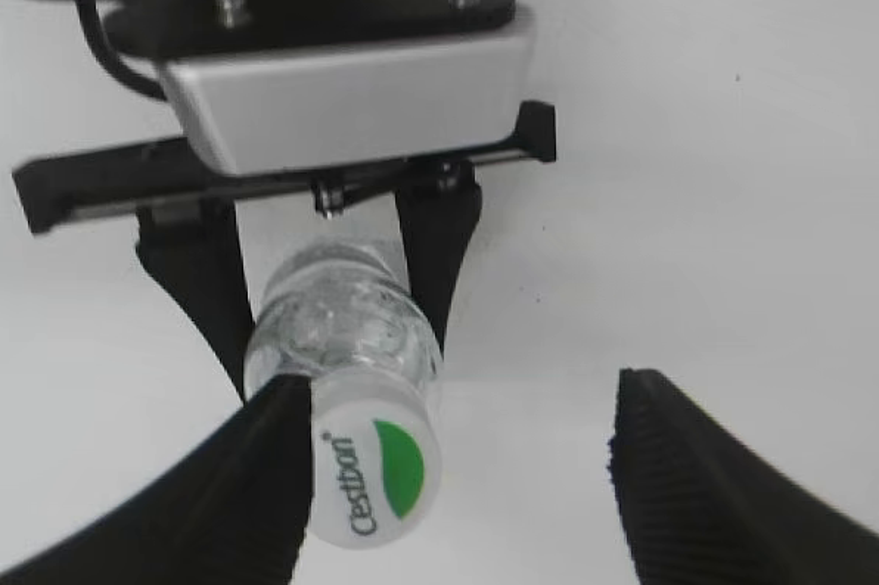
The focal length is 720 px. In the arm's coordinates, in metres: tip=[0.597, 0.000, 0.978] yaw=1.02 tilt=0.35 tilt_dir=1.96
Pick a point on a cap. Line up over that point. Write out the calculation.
Cap: pixel (378, 479)
Where the gripper would land: (403, 332)
Gap right in the image ≈ -0.013 m
Gap up in the image ≈ -0.017 m
Image right, in the arm's axes = (cos(yaw), sin(yaw)) = (cos(1.02), sin(1.02)) = (0.523, 0.852)
Image up, in the arm's axes = (-sin(yaw), cos(yaw)) = (-0.852, 0.523)
Move = gap right × image right + gap up × image up = -0.013 × (0.523, 0.852) + (-0.017) × (-0.852, 0.523) = (0.008, -0.020) m
New position = tip + move = (0.597, 0.000) + (0.008, -0.020) = (0.605, -0.020) m
Length of the move = √(0.008² + (-0.020)²) = 0.022 m
Lined up before moving (within 0.02 m)? 0.022 ≥ 0.02, so no
